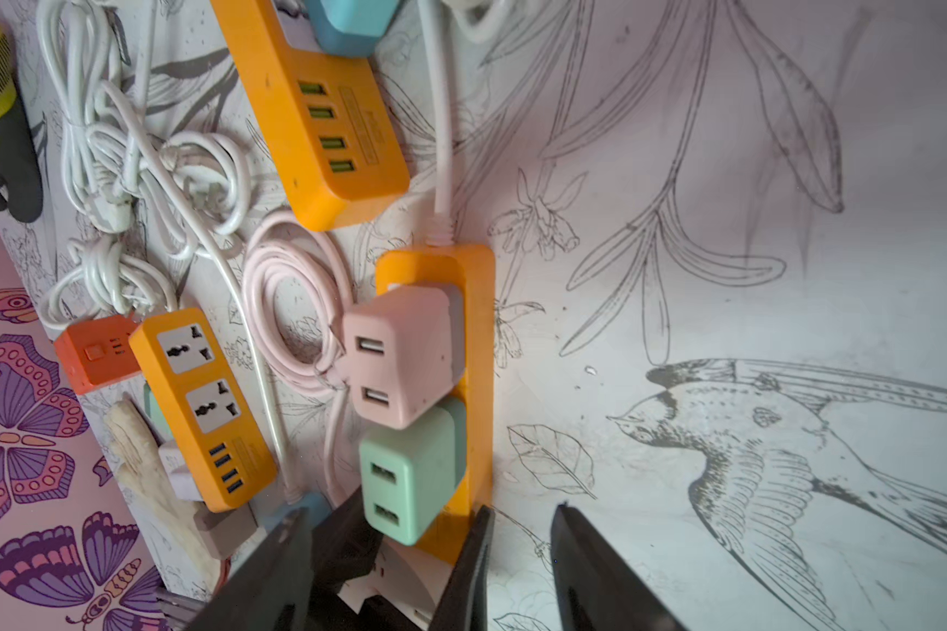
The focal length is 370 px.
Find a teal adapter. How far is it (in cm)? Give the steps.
Position in the image: (350, 23)
Opposite edges: (313, 28), (386, 28)
Span in pixels = 386 - 313 = 73 px
Real span ~ 3.1 cm
Depth = focal length * real span / span in pixels = 370 * 3.1 / 73 = 15.7 cm
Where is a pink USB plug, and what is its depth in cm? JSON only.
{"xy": [402, 331], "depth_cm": 11.3}
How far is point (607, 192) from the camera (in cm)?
14.5
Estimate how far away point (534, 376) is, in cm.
18.1
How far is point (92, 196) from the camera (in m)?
0.317
